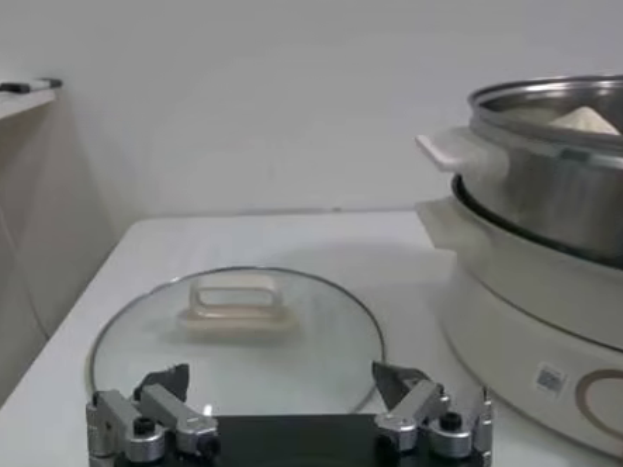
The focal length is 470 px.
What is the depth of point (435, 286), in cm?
53.1
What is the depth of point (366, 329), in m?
0.461
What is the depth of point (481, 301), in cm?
36.0
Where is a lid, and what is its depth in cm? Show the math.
Position in the image: (274, 336)
Edge pixels: (97, 341), (383, 341)
Size in pixels = 383 - 97 = 286 px
True size ≈ 28.3 cm
Depth = focal length × true size / size in pixels = 470 × 28.3 / 286 = 46.5 cm
